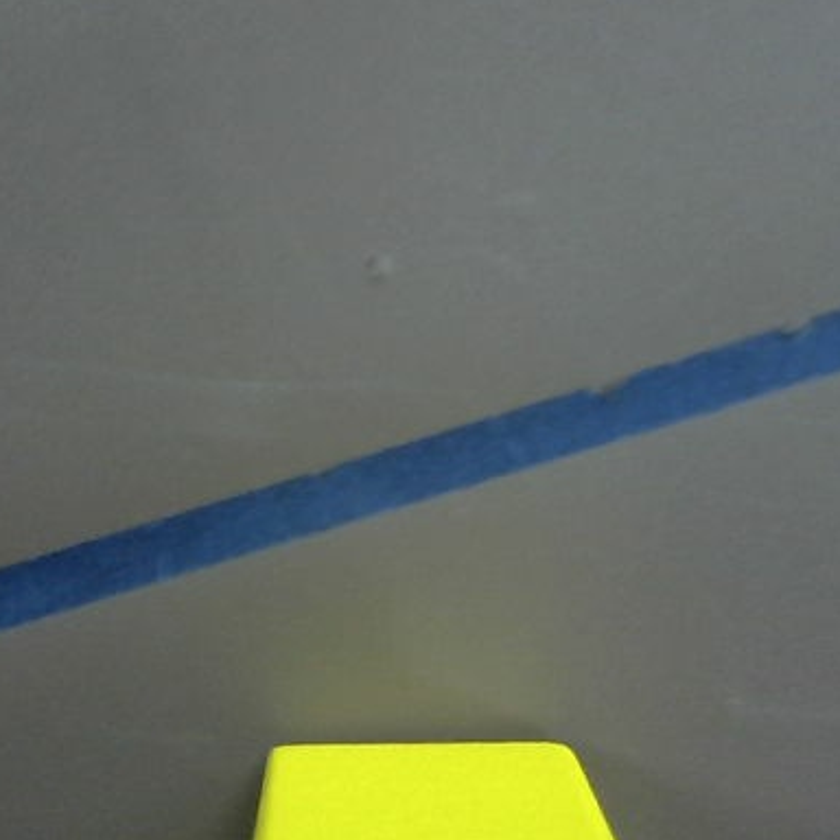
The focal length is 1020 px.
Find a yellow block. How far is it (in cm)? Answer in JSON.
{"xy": [348, 812], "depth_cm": 14.5}
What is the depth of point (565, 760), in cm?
16.1
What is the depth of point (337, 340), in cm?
16.1
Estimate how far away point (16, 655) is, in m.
0.166
